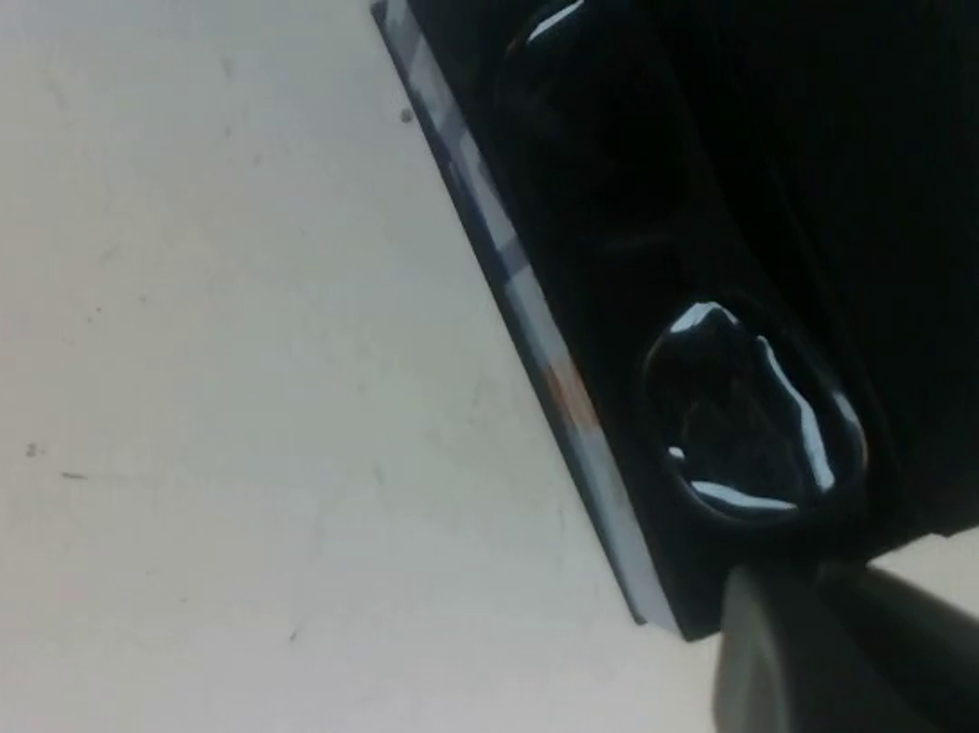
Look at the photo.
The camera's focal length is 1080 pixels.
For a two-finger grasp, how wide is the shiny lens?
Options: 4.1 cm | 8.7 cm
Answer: 4.1 cm
